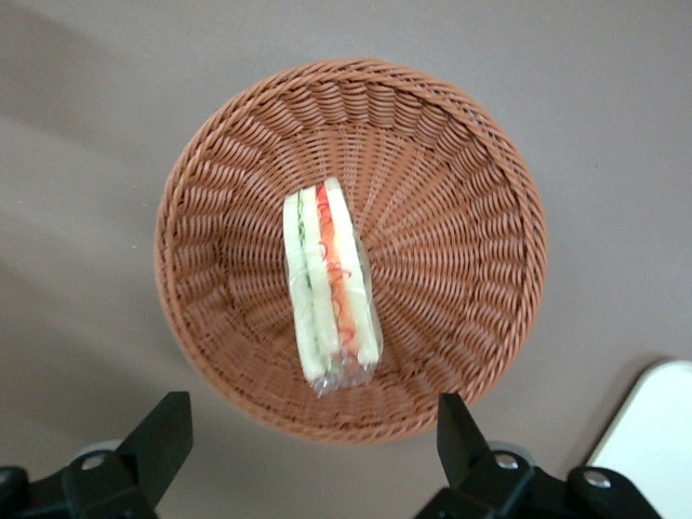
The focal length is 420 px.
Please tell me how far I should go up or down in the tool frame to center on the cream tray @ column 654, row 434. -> Down by 14.3 centimeters.
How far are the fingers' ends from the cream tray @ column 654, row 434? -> Approximately 39.3 centimeters.
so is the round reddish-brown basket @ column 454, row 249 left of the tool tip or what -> No.
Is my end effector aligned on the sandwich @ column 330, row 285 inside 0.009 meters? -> No.
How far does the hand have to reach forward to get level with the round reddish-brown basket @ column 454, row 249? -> Approximately 19.5 centimeters.
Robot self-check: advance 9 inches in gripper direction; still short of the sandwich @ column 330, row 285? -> No.
